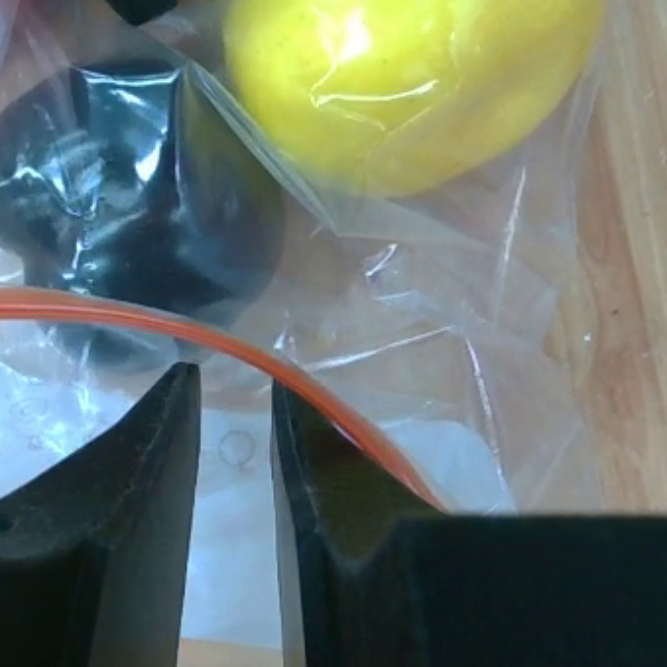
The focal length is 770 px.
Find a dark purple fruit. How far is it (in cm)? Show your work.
Position in the image: (119, 183)
Opposite edges: (109, 298), (160, 61)
Span in pixels = sqrt((160 - 109)^2 + (298 - 61)^2) = 242 px
Physical span ≈ 4.8 cm
Depth = focal length * physical span / span in pixels = 770 * 4.8 / 242 = 15.3 cm
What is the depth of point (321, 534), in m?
0.07
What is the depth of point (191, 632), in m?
0.20
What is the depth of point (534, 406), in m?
0.20
